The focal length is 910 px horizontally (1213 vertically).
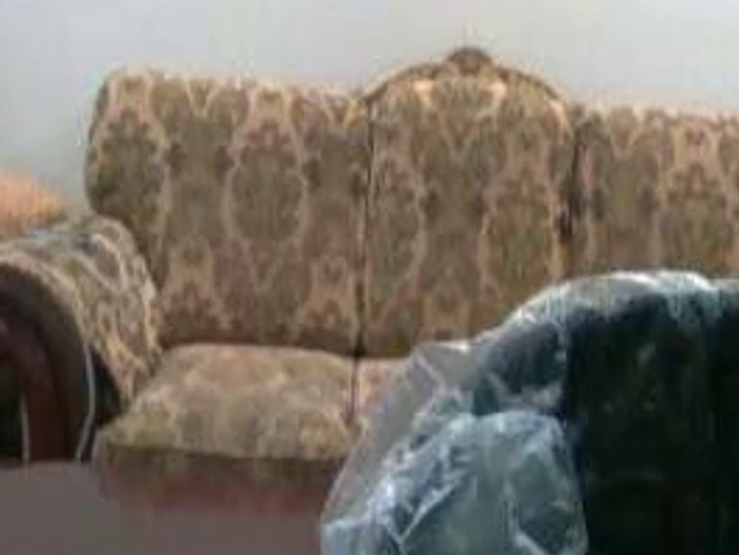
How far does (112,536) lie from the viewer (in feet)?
3.862

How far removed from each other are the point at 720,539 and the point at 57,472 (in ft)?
4.035

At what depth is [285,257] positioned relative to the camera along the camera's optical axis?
2315mm

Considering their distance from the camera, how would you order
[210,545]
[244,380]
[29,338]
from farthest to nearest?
[244,380] → [29,338] → [210,545]

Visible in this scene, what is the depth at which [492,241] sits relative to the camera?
2336 millimetres

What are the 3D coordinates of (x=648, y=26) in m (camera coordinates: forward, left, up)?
(2.611, -0.762, 0.516)

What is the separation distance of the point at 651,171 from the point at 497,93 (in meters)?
0.410

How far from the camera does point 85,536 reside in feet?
3.840

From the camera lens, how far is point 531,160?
2356mm

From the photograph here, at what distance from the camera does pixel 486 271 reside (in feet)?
7.641

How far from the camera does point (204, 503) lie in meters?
1.295

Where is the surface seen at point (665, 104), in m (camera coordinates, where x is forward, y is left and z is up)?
(2.635, -0.819, 0.359)

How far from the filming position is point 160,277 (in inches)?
90.49

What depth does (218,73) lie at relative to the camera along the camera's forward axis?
2.596 metres

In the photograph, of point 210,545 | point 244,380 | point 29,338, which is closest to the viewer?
point 210,545

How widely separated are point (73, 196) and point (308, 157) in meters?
0.761

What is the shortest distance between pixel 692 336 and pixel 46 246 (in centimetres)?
183.1

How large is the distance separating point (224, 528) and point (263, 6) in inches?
62.53

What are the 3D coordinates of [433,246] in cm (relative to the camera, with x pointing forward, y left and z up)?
(233.3, -15.4, 5.7)

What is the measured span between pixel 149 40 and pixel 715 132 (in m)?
1.526

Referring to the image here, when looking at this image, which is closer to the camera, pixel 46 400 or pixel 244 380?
pixel 46 400

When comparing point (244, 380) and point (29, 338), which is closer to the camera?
point (29, 338)
